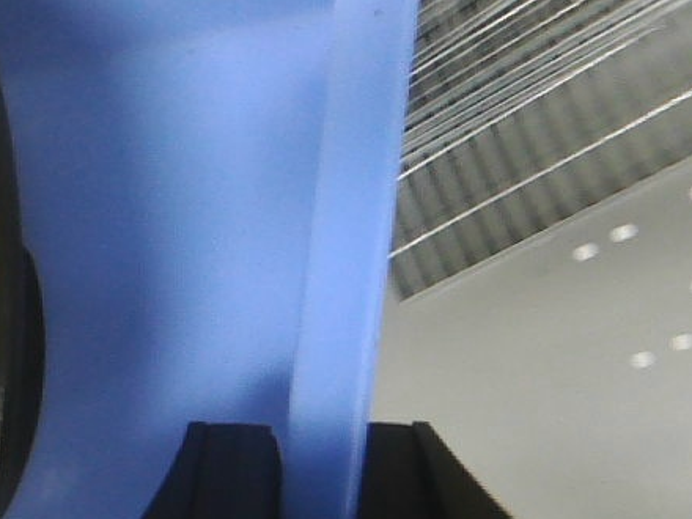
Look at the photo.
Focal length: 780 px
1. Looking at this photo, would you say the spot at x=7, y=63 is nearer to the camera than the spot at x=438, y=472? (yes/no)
no
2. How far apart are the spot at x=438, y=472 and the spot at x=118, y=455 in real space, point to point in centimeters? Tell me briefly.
The 3D distance between the spot at x=438, y=472 and the spot at x=118, y=455 comes to 9.0 centimetres.
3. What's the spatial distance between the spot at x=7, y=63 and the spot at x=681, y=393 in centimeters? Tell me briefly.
Going straight from the spot at x=7, y=63 to the spot at x=681, y=393 covers 100.6 centimetres.
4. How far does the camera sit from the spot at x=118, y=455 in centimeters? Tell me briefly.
The spot at x=118, y=455 has a depth from the camera of 15.9 centimetres.
